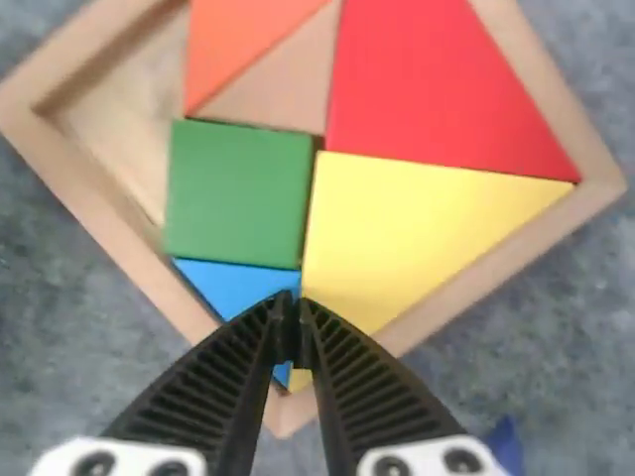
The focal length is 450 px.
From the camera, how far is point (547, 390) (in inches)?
5.65

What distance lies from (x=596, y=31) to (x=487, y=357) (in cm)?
9.8

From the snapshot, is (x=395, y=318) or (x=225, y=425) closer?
(x=225, y=425)

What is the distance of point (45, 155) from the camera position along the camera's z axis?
116 millimetres

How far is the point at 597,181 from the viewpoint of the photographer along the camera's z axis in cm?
11.8

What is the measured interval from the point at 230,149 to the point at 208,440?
0.068 metres

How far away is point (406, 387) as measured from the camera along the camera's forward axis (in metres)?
0.091

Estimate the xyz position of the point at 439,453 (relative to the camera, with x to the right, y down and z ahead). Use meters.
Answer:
(0.021, 0.036, 0.073)

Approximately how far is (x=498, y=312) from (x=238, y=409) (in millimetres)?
89

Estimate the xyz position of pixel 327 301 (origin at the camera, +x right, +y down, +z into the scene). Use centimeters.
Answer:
(0.4, 1.9, 12.4)

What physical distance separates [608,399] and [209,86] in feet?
0.504

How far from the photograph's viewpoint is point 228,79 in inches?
4.35

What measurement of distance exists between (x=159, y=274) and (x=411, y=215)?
69 millimetres

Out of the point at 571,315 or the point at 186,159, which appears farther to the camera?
the point at 571,315

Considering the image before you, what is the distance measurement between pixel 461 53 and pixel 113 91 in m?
0.090

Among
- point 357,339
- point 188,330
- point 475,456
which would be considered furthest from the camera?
point 188,330

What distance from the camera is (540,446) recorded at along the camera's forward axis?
0.482 feet

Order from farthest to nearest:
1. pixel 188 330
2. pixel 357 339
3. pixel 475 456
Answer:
pixel 188 330 → pixel 357 339 → pixel 475 456

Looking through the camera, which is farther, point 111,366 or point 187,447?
point 111,366

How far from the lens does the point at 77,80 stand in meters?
0.115

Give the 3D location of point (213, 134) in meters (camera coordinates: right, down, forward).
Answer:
(-0.025, -0.025, 0.114)

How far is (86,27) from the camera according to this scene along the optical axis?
11.0 centimetres

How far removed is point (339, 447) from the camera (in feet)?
0.265
